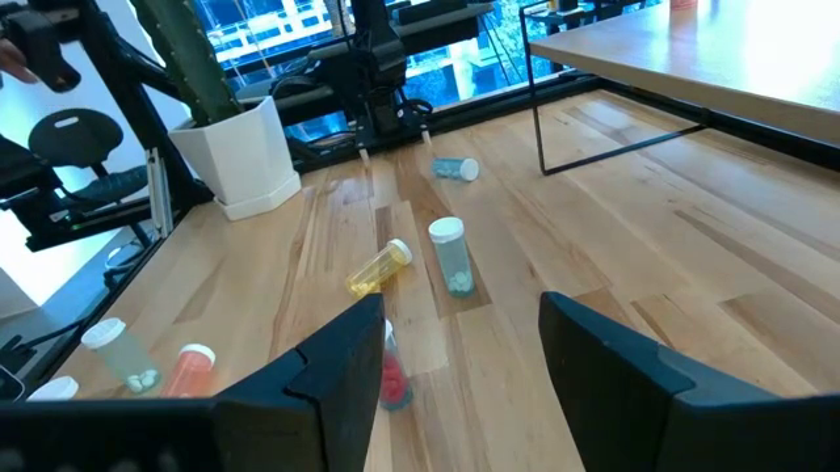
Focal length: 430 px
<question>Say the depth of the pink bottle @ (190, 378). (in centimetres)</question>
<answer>31.9 cm</answer>
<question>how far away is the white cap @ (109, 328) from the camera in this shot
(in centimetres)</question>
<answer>31.7 cm</answer>
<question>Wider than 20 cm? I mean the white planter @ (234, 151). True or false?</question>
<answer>false</answer>
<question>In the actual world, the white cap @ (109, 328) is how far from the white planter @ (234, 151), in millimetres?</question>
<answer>299 mm</answer>
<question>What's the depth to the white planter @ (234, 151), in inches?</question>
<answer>21.9 in</answer>
